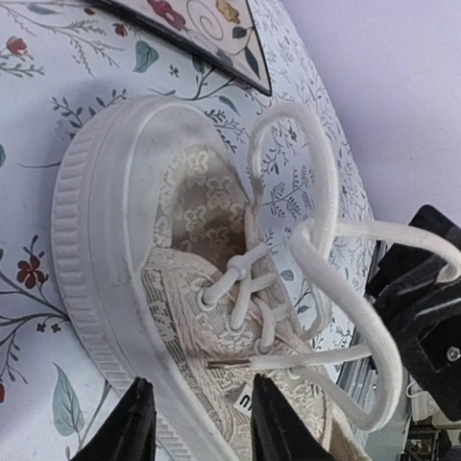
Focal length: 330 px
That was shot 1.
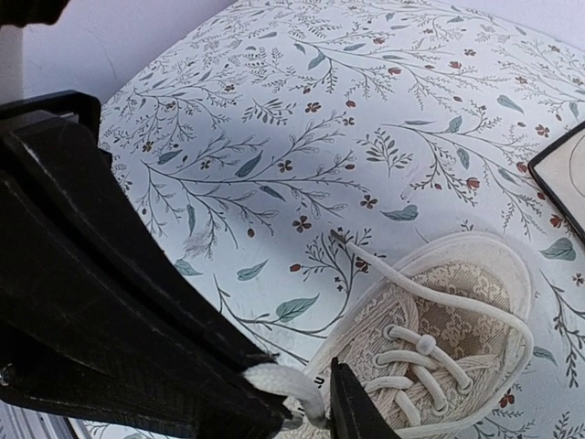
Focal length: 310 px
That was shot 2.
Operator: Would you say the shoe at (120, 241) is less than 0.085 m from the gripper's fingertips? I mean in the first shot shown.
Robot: yes
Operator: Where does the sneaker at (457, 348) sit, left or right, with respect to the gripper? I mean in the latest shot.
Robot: right
